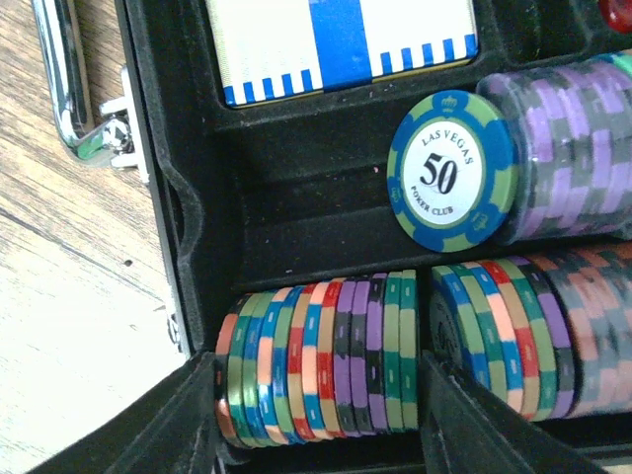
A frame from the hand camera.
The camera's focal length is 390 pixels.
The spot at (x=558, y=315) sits 3.2 inches from the camera.
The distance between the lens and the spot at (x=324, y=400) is 3.3 inches.
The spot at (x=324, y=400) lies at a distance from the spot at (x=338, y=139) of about 2.7 inches.
